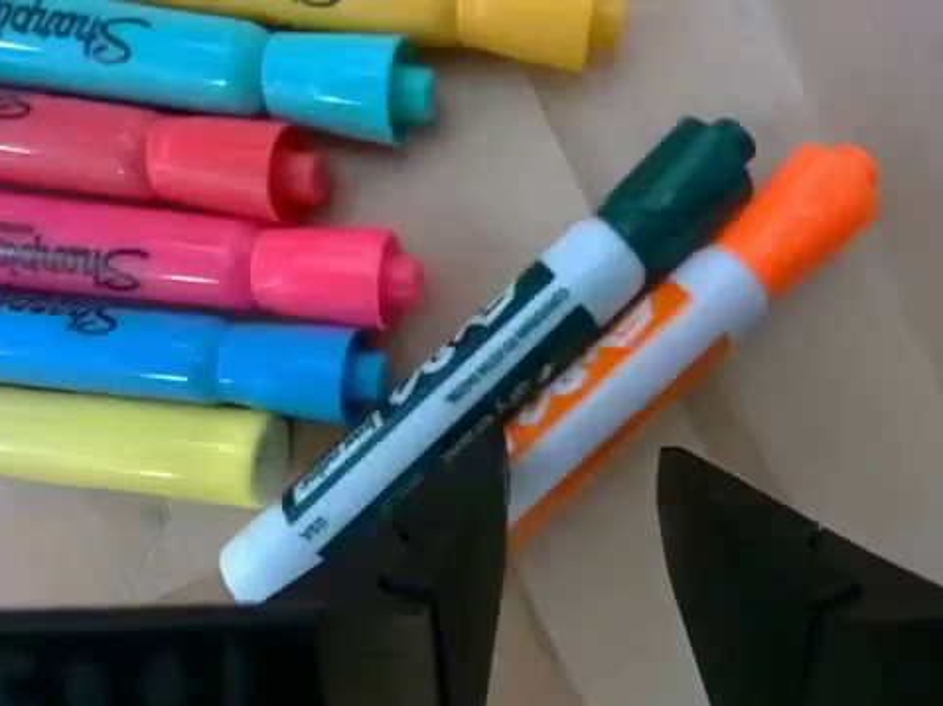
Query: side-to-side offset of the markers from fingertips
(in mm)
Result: 81 mm left.
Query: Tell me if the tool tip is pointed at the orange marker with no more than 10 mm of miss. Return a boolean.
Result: False
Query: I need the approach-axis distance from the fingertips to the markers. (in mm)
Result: 15 mm.
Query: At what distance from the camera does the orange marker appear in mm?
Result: 111 mm.
